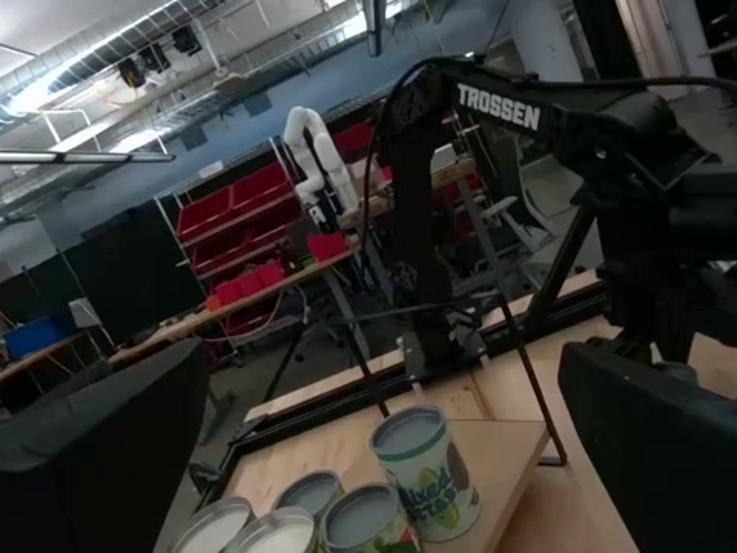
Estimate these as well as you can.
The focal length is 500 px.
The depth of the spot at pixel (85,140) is 4.758 m.
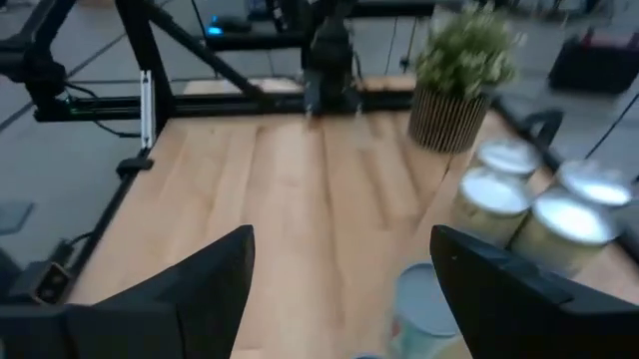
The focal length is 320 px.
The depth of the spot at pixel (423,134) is 0.597 m.
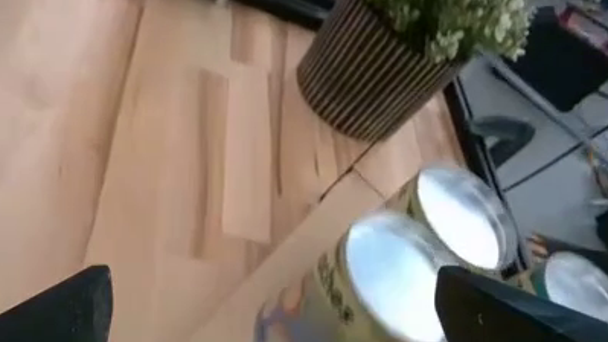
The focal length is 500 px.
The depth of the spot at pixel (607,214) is 2.397 m.
